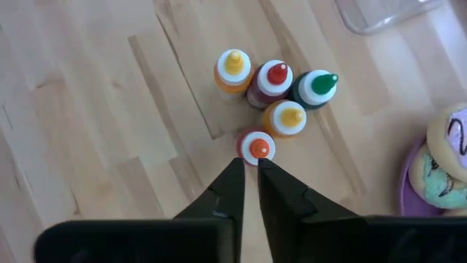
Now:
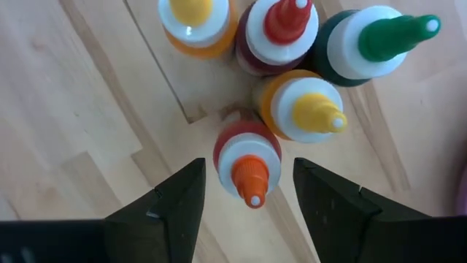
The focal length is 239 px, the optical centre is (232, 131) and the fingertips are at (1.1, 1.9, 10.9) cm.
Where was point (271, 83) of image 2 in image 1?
[270, 107]
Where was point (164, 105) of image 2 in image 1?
[196, 126]
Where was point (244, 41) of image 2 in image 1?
[256, 83]
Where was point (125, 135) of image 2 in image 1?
[166, 146]
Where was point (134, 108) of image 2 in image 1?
[175, 127]
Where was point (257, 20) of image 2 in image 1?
[264, 73]
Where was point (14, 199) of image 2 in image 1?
[78, 192]
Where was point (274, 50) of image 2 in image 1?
[272, 87]
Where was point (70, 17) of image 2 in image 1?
[141, 69]
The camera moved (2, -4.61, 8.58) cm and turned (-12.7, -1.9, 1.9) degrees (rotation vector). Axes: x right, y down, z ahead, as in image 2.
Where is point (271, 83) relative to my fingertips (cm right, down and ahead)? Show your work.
Same point in image 1: (270, 107)
Lens distortion: small
Corrected for the turn = (270, 107) rotated by (12.7, 1.9, -1.9) degrees = (279, 50)
Disparity in y = 50 - 83 = -33 px
Pixels from centre = 50 - 131 = -81 px
Depth = (focal length * move down - pixels from centre * move ahead) / disparity = (239 * (-4.61) - (-81) * 8.58) / (-33) = (-1101.79 - (-694.98)) / (-33) = -406.81 / (-33) = 12.3 cm
Right of the camera = (x - centre x) * depth / focal length = (271 - 232) * 12.3 / 239 = 2.0 cm
Down from the camera = (y - centre y) * depth / focal length = (83 - 131) * 12.3 / 239 = -2.5 cm
Offset = (right, down, depth) - fingertips = (2.0, -2.5, 12.3) - (1.1, 1.9, 10.9) = (0.9, -4.4, 1.4) cm
Is that point where the fingertips would close? no
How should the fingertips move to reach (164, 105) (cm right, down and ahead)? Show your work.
Same point in image 1: (196, 126)
Lens distortion: small
Corrected for the turn = (196, 126) rotated by (12.7, 1.9, -1.9) degrees = (202, 73)
Disparity in x = 202 - 164 = 38 px
Pixels from centre = 202 - 232 = -30 px
Depth = (focal length * move right - pixels from centre * move ahead) / disparity = (239 * 2 - (-30) * 8.58) / 38 = (478 - (-257.4)) / 38 = 735.4 / 38 = 19.4 cm
Right of the camera = (x - centre x) * depth / focal length = (164 - 232) * 19.4 / 239 = -5.5 cm
Down from the camera = (y - centre y) * depth / focal length = (105 - 131) * 19.4 / 239 = -2.1 cm
Offset = (right, down, depth) - fingertips = (-5.5, -2.1, 19.4) - (1.1, 1.9, 10.9) = (-6.6, -4.0, 8.5) cm
Is that point where the fingertips would close? no
